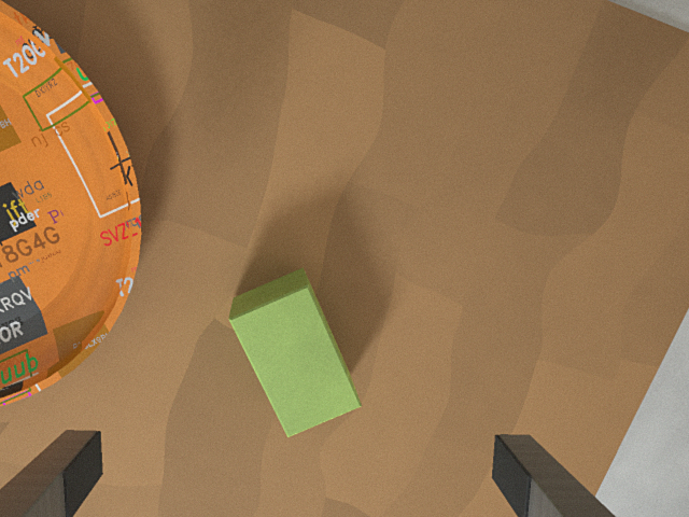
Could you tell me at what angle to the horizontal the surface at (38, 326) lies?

24 deg.

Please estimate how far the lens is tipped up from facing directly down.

16 deg.

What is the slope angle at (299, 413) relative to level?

0 deg.

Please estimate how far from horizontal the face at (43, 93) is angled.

25 deg.

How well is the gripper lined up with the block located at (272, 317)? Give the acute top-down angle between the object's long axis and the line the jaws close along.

66 deg.

